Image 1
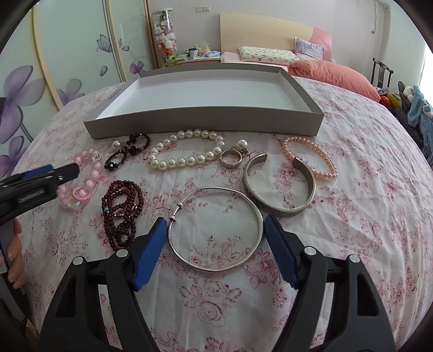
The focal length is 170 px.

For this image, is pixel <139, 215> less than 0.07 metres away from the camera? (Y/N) N
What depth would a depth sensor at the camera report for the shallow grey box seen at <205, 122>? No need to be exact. around 0.18 metres
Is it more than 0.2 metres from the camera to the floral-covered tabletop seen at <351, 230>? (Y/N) N
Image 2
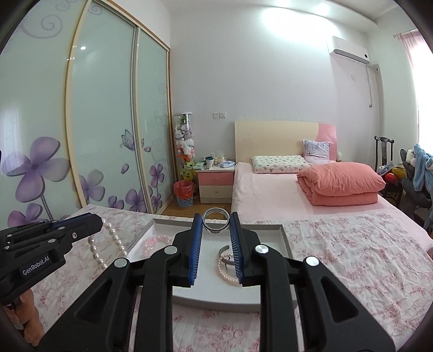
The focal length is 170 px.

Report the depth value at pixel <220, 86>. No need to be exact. around 2.03 metres
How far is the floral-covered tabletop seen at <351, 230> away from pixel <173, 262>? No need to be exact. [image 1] around 0.15 metres
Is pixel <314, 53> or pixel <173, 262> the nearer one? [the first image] pixel <173, 262>
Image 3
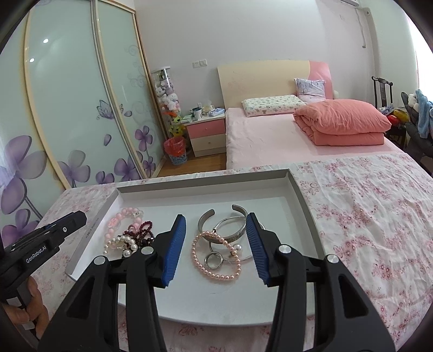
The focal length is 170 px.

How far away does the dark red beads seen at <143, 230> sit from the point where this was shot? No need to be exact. around 0.23 metres
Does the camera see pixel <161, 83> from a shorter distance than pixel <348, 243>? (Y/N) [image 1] N
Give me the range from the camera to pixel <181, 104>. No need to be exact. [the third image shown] around 2.02 metres
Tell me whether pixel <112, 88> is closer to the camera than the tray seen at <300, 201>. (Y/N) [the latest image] N
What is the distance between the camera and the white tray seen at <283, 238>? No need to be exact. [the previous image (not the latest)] around 0.33 metres
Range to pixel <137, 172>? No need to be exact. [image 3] around 1.54 metres
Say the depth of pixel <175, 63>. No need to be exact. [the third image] around 1.71 metres
